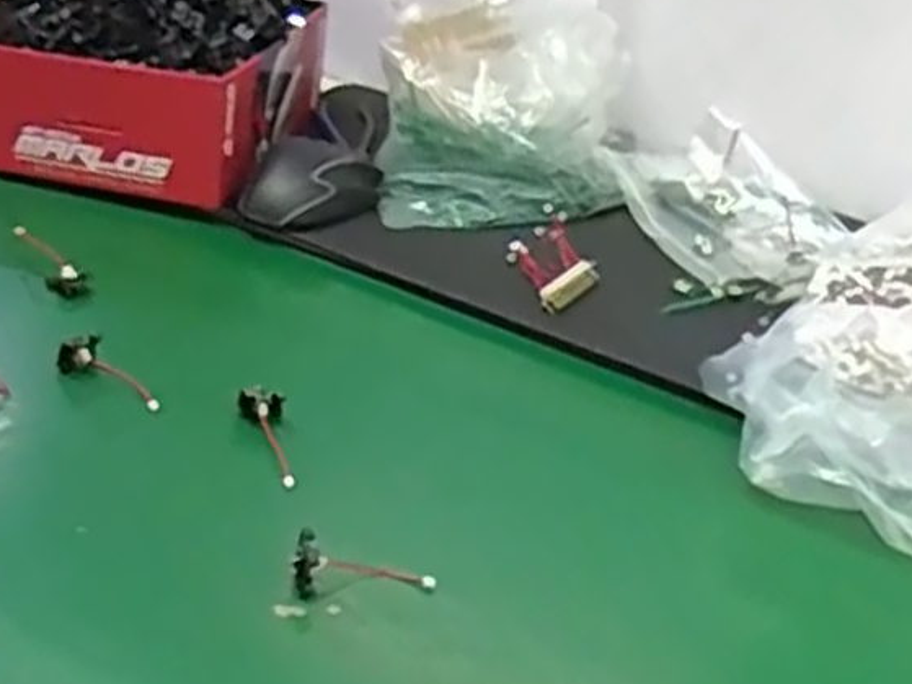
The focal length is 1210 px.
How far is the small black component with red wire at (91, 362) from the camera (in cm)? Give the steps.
Opposite edges: (56, 357), (159, 403)
Real size ≈ 6.0 cm
Size in the image = √((159 - 56)² + (403 - 357)²) = 113 px
Distance = focal length · real size / size in the image = 1210 · 6.0 / 113 = 64.2 cm
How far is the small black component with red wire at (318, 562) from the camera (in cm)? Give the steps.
Opposite edges: (297, 535), (436, 589)
Real size ≈ 6.4 cm
Size in the image = √((436 - 297)² + (589 - 535)²) = 149 px
Distance = focal length · real size / size in the image = 1210 · 6.4 / 149 = 52.0 cm
